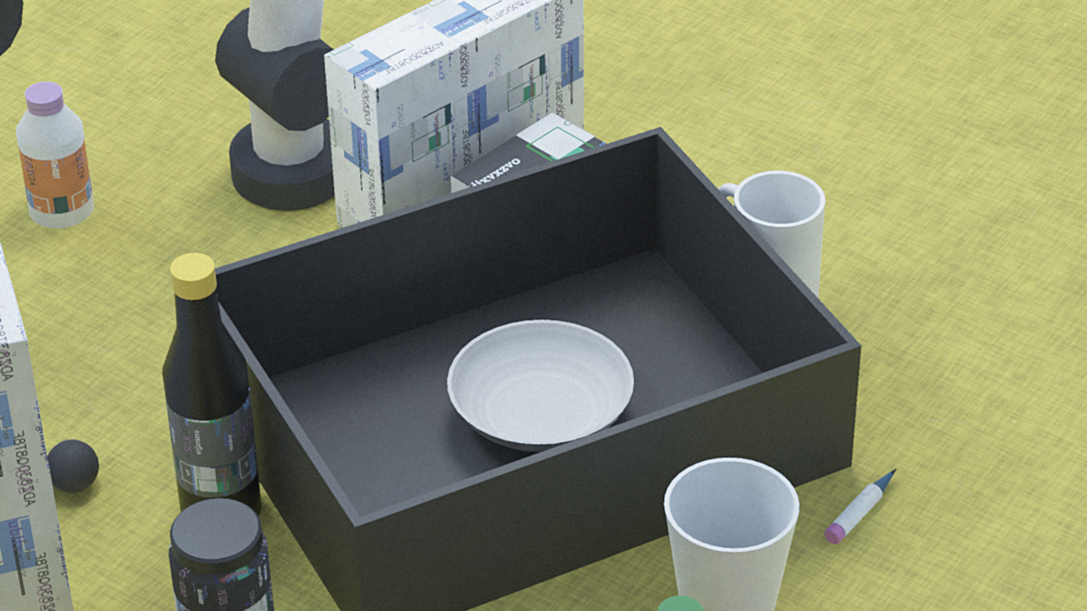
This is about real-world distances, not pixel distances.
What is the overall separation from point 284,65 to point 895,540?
2.057 ft

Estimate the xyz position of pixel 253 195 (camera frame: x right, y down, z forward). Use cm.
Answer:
(-24.2, -9.2, 234.8)

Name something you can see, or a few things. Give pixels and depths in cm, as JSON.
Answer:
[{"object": "bottle", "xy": [53, 159], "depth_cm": 229.4}, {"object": "bowl", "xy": [540, 383], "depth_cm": 217.3}]

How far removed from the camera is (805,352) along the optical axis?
6.903 feet

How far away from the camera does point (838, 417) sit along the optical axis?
2067 millimetres

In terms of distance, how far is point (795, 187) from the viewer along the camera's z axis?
86.68 inches

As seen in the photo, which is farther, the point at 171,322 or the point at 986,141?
the point at 986,141

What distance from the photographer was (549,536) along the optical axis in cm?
199.4

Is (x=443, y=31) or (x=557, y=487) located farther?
(x=443, y=31)

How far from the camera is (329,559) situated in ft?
6.506

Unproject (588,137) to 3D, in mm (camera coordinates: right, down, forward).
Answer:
(36, -137, 2292)

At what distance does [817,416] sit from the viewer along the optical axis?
80.90 inches

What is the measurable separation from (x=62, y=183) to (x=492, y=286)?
0.370m

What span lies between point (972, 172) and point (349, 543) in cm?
73.0

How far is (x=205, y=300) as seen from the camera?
1938mm

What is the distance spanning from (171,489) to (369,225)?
0.820 feet

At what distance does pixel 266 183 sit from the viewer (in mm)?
2333

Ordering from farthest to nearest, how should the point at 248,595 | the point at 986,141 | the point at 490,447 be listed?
the point at 986,141 > the point at 490,447 > the point at 248,595
